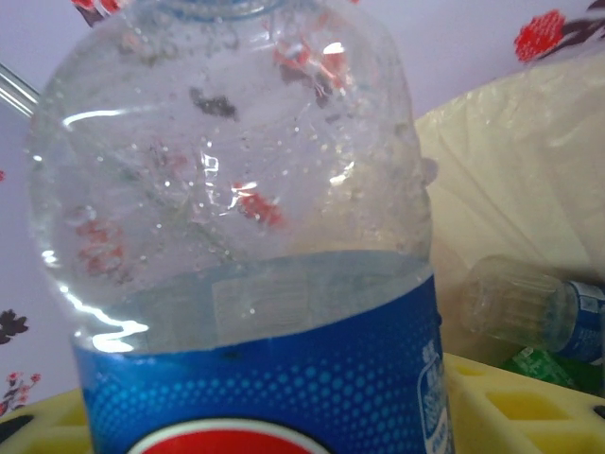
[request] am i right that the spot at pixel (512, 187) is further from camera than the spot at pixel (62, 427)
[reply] yes
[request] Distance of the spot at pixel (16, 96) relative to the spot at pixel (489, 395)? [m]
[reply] 0.732 m
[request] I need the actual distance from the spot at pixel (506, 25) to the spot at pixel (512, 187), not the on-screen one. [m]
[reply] 0.112 m
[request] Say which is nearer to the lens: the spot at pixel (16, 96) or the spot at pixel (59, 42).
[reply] the spot at pixel (59, 42)
